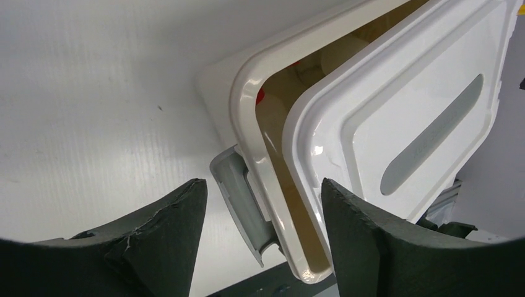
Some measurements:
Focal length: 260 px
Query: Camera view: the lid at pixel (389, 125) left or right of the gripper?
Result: The answer is right.
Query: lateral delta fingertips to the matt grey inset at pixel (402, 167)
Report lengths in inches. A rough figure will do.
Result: 5 in to the right.
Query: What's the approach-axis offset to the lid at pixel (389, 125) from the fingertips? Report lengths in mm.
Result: That'd be 57 mm.
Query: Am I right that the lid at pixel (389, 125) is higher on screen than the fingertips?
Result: Yes.
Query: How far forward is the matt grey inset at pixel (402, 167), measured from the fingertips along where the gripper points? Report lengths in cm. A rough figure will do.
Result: I'd say 6 cm.
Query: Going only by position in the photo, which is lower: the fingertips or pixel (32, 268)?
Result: Pixel (32, 268) is lower in the photo.
